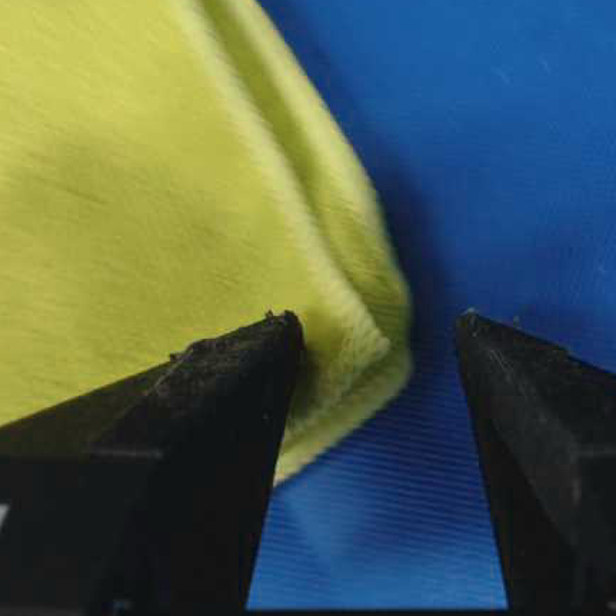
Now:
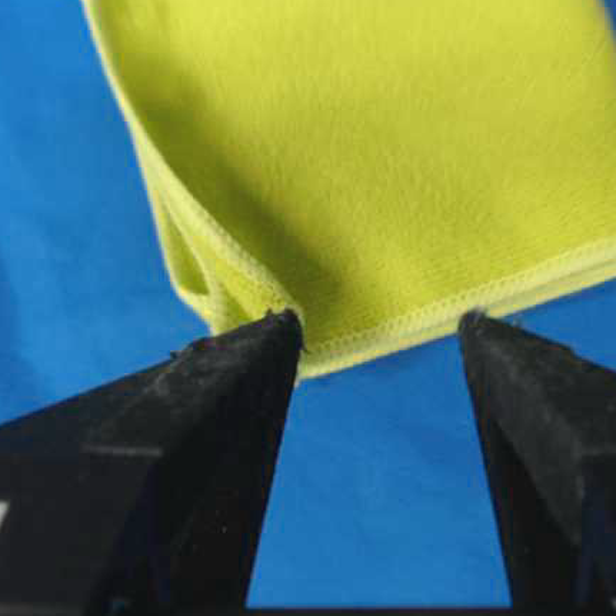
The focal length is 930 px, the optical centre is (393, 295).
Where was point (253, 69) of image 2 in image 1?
out of view
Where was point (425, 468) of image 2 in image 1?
out of view
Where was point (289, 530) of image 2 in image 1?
out of view
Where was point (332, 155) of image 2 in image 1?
out of view
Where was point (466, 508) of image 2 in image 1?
out of view
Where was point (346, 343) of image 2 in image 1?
out of view
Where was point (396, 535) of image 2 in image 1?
out of view
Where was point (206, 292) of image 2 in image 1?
out of view
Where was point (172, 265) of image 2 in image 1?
out of view
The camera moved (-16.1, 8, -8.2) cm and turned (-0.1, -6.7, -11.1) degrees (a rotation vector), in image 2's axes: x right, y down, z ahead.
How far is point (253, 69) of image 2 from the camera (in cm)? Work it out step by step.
In image 1: out of view, so can't triangulate
Depth by eye: about 26.1 cm
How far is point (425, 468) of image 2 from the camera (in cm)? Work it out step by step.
In image 1: out of view, so can't triangulate
Depth by eye: about 26.3 cm
